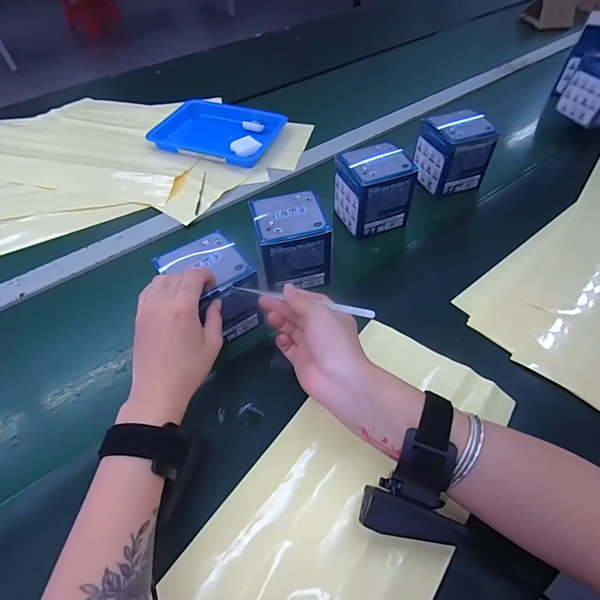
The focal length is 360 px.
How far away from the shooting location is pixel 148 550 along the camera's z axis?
22.4 cm

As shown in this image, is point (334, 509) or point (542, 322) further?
point (542, 322)

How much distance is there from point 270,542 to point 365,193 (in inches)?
15.03

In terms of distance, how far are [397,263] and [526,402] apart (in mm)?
225

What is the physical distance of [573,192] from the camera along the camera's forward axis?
21.36 inches

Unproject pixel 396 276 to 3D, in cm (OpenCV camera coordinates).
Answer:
(12.8, -3.2, 47.8)

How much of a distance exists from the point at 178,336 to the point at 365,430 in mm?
158

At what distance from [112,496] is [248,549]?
123mm

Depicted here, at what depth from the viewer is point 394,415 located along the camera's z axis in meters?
0.256

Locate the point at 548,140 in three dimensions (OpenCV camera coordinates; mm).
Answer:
(500, -321, 722)

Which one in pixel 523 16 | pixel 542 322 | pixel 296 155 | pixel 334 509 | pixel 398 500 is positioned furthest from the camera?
pixel 523 16

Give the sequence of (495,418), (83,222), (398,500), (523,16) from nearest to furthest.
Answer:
(398,500) → (495,418) → (83,222) → (523,16)

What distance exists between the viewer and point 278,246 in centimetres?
39.1

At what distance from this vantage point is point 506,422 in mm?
340

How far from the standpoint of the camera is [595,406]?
1.117 ft

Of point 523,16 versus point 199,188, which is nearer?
point 199,188

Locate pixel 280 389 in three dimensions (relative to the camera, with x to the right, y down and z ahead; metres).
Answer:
(-0.020, 0.092, 0.369)

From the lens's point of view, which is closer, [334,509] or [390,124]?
[334,509]

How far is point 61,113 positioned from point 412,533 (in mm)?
928

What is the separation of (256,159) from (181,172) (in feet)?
0.424

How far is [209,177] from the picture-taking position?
597 millimetres

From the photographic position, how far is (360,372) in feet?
0.869

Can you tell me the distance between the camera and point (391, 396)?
0.853ft
